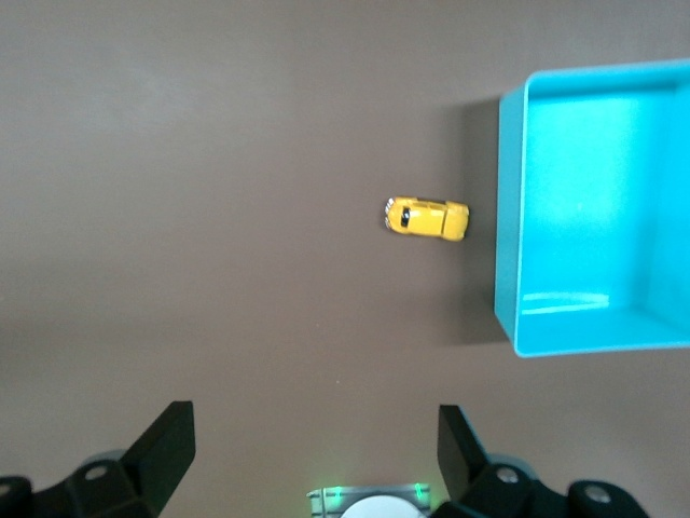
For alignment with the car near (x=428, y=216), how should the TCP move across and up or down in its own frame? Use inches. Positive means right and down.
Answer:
4.6, -2.9
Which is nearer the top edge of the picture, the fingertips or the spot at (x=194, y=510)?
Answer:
the fingertips
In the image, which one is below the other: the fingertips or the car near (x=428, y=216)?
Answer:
the fingertips
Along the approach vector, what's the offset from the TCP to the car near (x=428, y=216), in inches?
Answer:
14.8
